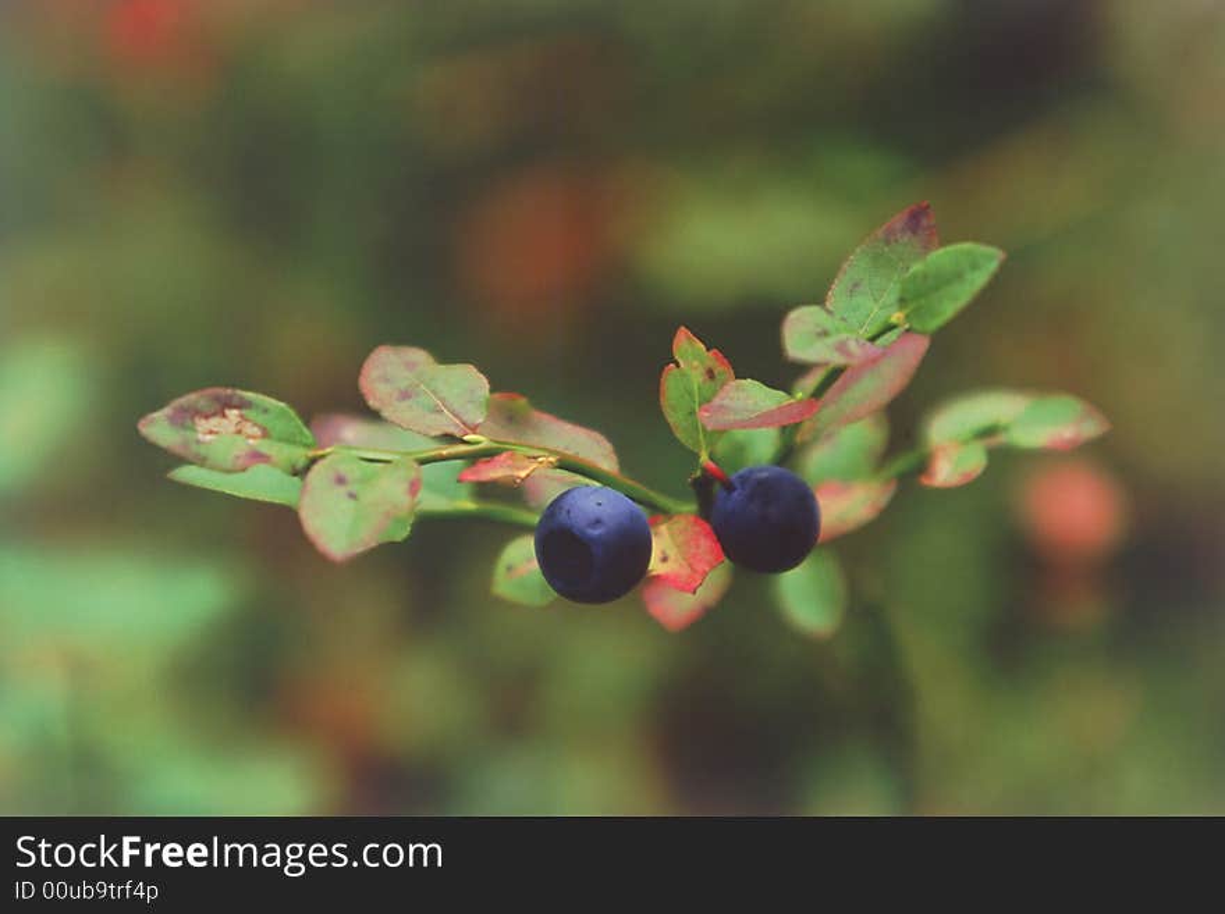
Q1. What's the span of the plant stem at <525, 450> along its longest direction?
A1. 2.6 cm

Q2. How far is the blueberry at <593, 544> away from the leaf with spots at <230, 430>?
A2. 2.4 cm

